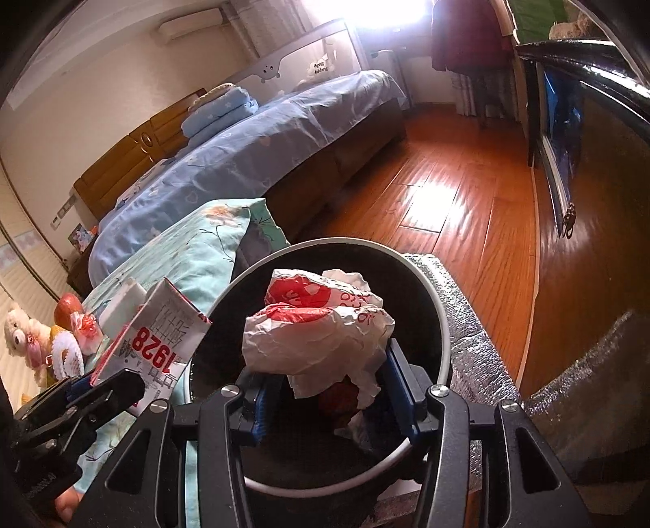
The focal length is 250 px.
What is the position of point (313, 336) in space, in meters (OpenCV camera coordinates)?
(-0.006, 0.021, 0.088)

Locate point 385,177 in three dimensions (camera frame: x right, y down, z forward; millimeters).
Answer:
(277, -507, 1158)

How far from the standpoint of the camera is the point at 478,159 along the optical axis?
1043 mm

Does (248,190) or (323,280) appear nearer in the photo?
(323,280)

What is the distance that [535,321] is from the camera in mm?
346

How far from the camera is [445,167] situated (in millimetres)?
1071

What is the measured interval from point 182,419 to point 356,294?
8.6 centimetres

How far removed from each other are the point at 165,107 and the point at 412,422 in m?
3.114

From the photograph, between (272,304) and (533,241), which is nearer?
(272,304)

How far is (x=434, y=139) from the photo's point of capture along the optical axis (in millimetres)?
1333

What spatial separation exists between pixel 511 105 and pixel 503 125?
0.272 metres

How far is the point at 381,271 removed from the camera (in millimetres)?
205

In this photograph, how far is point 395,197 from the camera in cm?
102.5

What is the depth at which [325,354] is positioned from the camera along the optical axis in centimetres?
8.8

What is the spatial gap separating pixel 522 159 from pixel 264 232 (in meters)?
1.374

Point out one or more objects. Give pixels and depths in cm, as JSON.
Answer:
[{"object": "bin", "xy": [441, 309], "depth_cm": 14.1}, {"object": "crumpled wrapper", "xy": [321, 337], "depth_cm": 8.9}]

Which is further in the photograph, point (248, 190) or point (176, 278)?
point (248, 190)

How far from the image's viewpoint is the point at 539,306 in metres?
0.352
